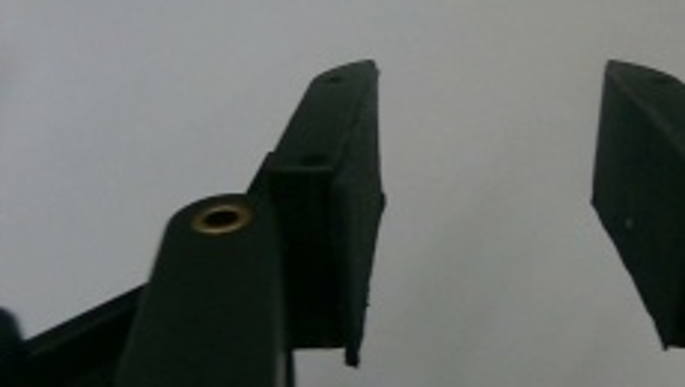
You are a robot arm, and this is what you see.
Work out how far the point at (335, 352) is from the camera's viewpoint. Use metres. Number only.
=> 0.183
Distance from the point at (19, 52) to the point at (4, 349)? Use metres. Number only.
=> 0.216
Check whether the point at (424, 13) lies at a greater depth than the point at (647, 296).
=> Yes.
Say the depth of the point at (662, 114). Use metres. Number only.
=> 0.084
